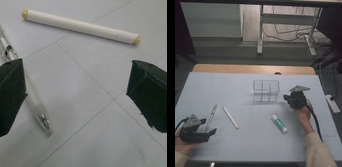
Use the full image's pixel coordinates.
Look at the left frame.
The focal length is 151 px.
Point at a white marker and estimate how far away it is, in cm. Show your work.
Position in the image: (81, 26)
Endpoints: (21, 13), (140, 40)
Size in pixels = √((140 − 21)² + (40 − 13)²) = 122 px
Actual size ≈ 14.6 cm
Distance from the camera = focal length × actual size / size in pixels = 151 × 14.6 / 122 = 18.1 cm
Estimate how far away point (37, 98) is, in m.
0.137
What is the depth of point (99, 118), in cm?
13.5
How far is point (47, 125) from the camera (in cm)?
12.6
